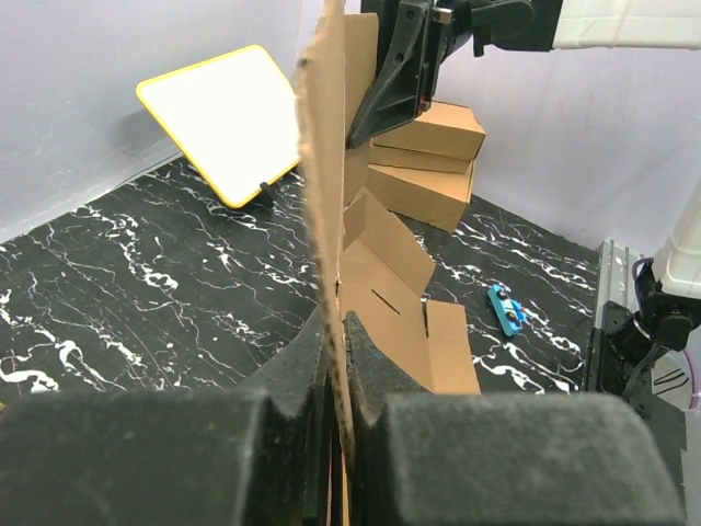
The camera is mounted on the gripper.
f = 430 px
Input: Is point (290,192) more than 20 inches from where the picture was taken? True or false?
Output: True
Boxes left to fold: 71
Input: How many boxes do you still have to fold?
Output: I still have 71 boxes to fold.
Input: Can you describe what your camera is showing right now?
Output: My gripper is holding the edge of a piece of brown cardboard above a black marble-patterned surface, with another robot arm's gripper, folded cardboard boxes and a yellow-edged white board beyond it.
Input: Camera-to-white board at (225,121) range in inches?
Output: 25.9 inches
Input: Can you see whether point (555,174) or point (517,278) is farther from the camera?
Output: Point (555,174)
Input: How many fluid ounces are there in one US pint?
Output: There are 16 US fluid ounces in one US pint.
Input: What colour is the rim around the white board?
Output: Yellow.
